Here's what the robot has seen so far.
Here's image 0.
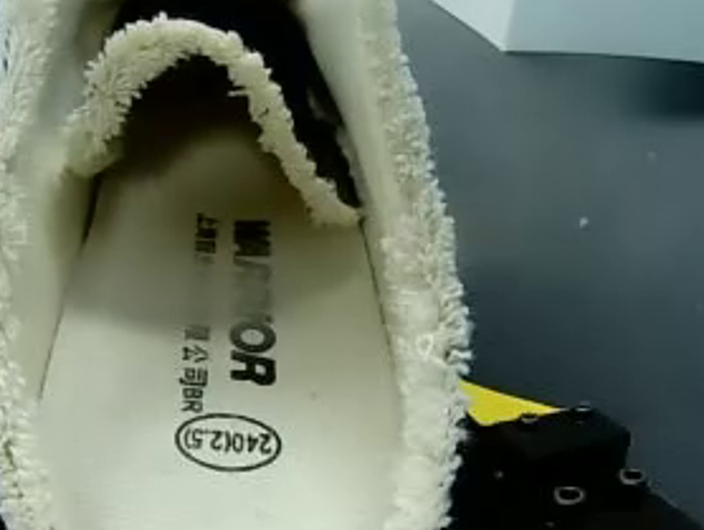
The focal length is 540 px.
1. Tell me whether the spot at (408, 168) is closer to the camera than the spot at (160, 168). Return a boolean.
True
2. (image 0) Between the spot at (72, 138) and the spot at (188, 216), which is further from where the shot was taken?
For the spot at (188, 216) versus the spot at (72, 138), the deeper object is the spot at (188, 216).
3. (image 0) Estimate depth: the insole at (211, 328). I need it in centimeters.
The insole at (211, 328) appears at a camera distance of 10.5 cm.
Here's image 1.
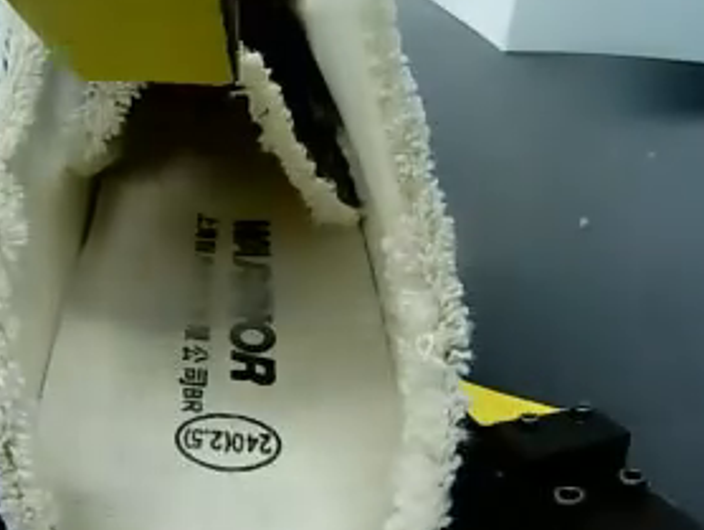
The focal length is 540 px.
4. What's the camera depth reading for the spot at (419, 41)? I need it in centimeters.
The estimated depth of the spot at (419, 41) from the camera is 29.1 cm.
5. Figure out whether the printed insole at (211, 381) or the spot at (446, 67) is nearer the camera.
For the spot at (446, 67) versus the printed insole at (211, 381), closer to the camera is the printed insole at (211, 381).
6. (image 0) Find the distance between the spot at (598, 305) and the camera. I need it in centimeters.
From where the picture was taken, the spot at (598, 305) is about 15.8 cm away.
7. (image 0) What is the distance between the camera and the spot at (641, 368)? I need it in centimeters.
Relative to the camera, the spot at (641, 368) sits at a depth of 14.2 cm.
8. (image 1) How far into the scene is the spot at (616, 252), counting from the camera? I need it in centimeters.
The distance from the camera to the spot at (616, 252) is 17.7 cm.
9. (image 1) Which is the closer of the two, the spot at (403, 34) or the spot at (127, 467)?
Of the spot at (403, 34) and the spot at (127, 467), the camera is closer to the spot at (127, 467).
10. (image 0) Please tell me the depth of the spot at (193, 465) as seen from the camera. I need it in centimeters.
In camera coordinates, the spot at (193, 465) has a depth of 8.3 cm.
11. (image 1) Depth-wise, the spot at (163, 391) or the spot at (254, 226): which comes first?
Of the spot at (163, 391) and the spot at (254, 226), the camera is closer to the spot at (163, 391).
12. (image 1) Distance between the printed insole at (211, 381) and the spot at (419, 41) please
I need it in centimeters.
The estimated distance from the spot at (419, 41) to the printed insole at (211, 381) is 25.4 cm.
